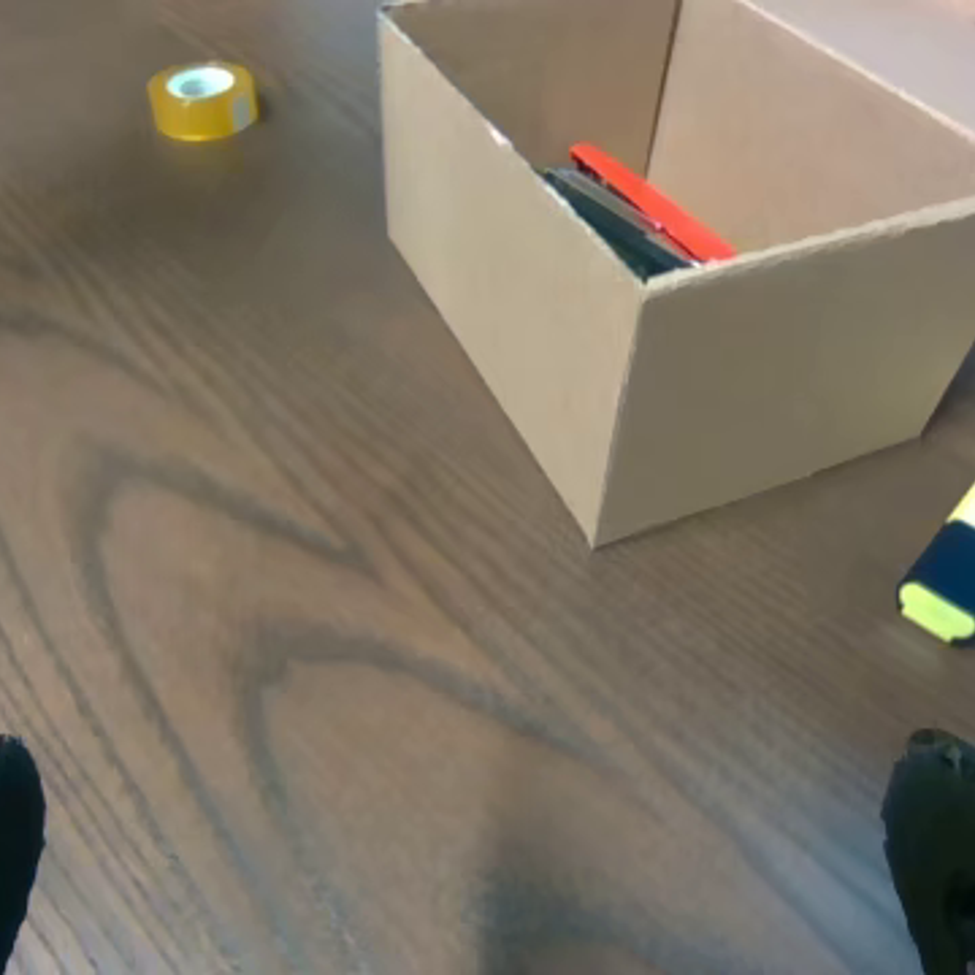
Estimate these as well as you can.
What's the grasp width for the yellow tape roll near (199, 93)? around 55 millimetres
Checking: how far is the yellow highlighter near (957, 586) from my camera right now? around 253 millimetres
